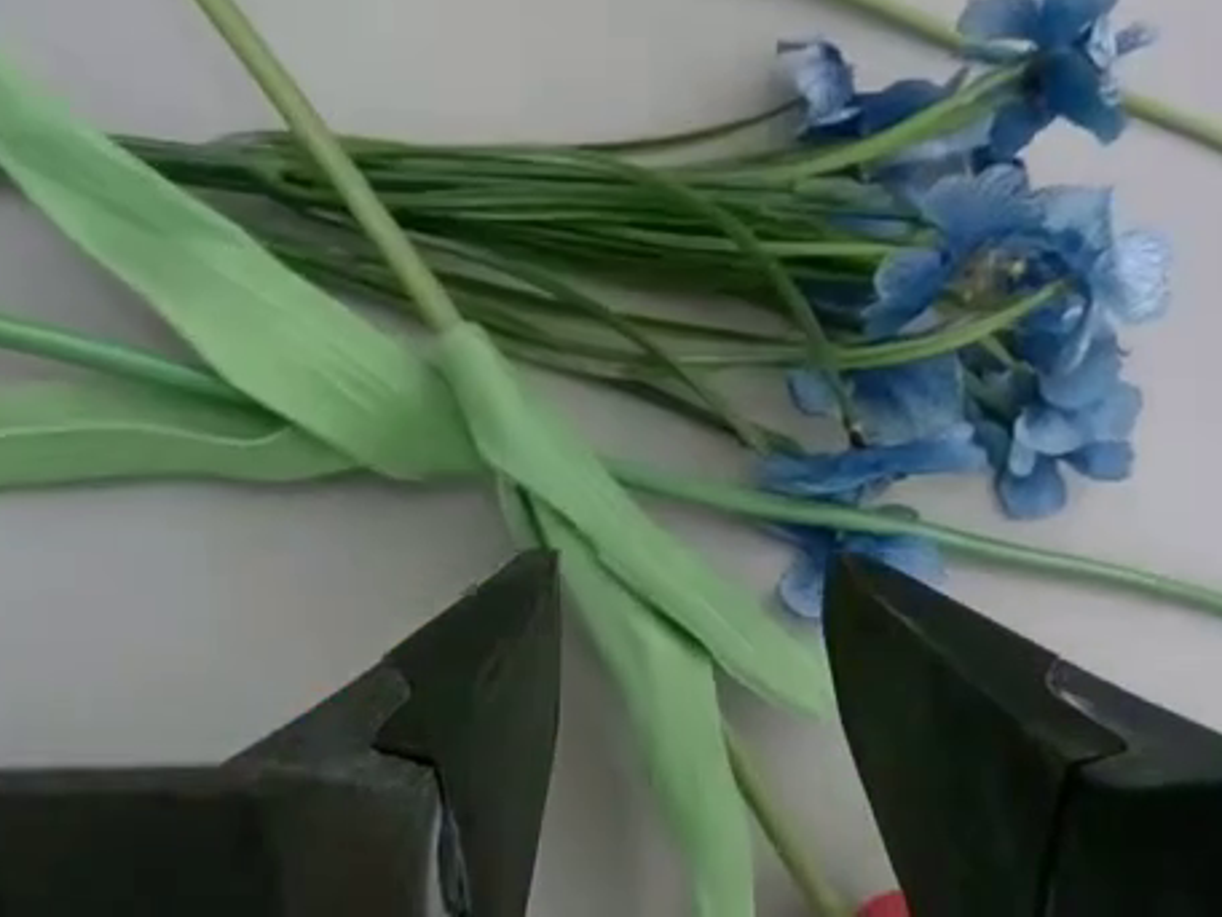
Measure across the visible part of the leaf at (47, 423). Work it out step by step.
Real size ≈ 1.3 cm
Edge pixels: (45, 384), (51, 483)
Size in the image = √((51 - 45)² + (483 - 384)²) = 99 px
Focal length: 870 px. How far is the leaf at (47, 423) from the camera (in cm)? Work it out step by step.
Depth = focal length · real size / size in the image = 870 · 1.3 / 99 = 11.4 cm
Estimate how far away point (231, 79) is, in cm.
14.4
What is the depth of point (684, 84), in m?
0.181
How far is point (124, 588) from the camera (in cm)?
11.7
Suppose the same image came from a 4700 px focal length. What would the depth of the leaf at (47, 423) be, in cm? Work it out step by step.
Depth = focal length · real size / size in the image = 4700 · 1.3 / 99 = 61.7 cm
